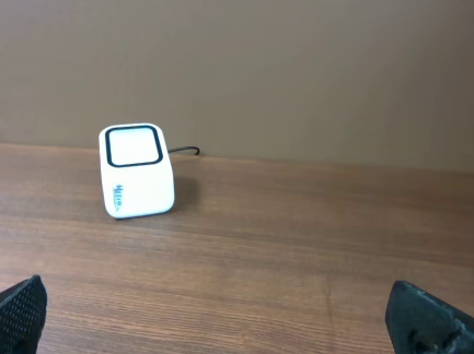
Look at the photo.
Query: Check whether the width of the white scanner is under 43 millimetres.
Result: no
